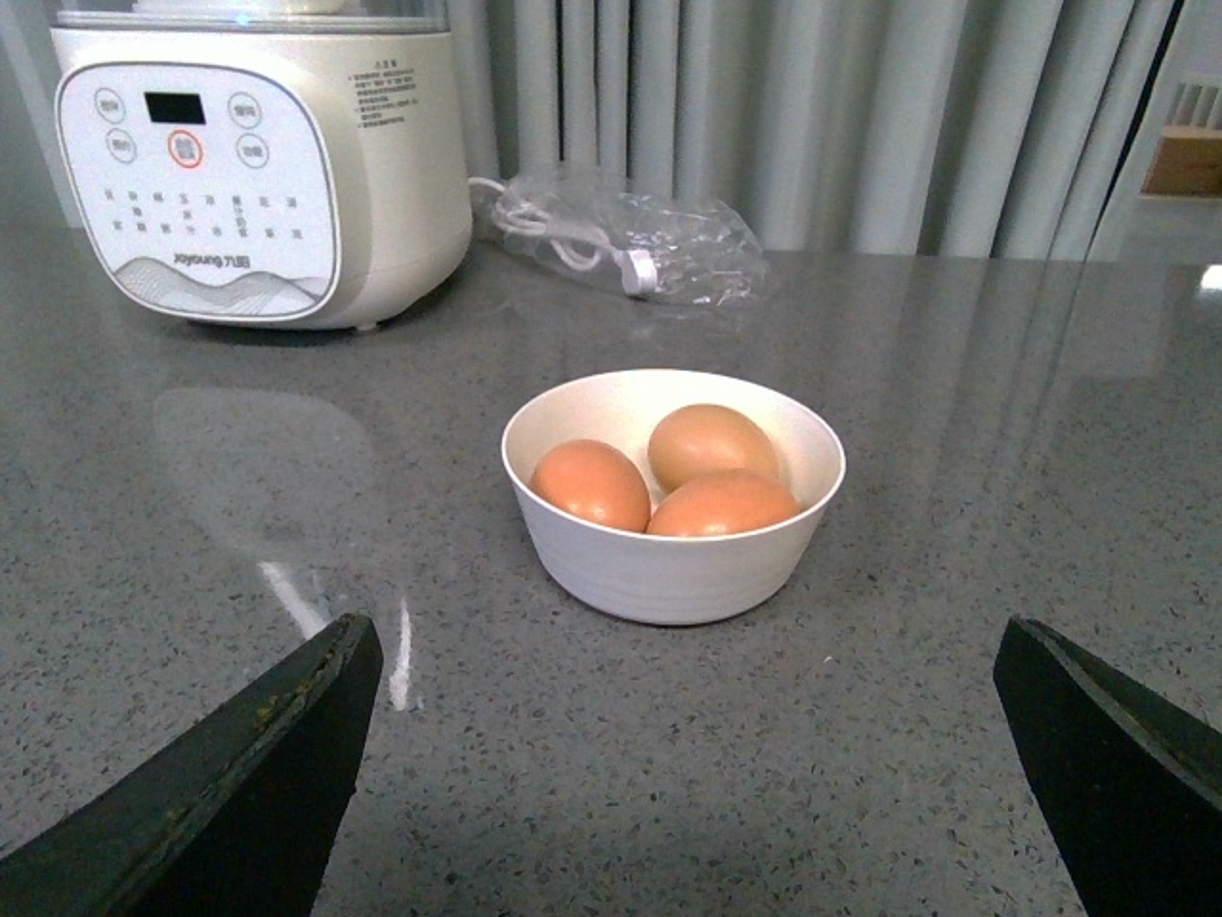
Where in 3D space is the egg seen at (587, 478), relative to the camera? Use the camera axes x right, y up, z backward and give the answer in cm.
Answer:
(-0.9, -0.3, -25.6)
